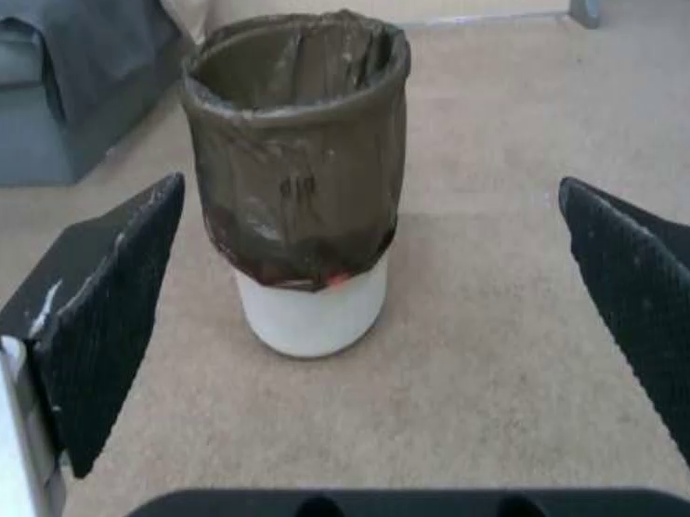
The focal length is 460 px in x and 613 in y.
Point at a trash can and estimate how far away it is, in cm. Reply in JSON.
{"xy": [293, 224], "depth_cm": 44.1}
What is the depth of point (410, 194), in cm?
78.8
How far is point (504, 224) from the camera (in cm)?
69.9
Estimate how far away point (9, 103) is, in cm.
83.3
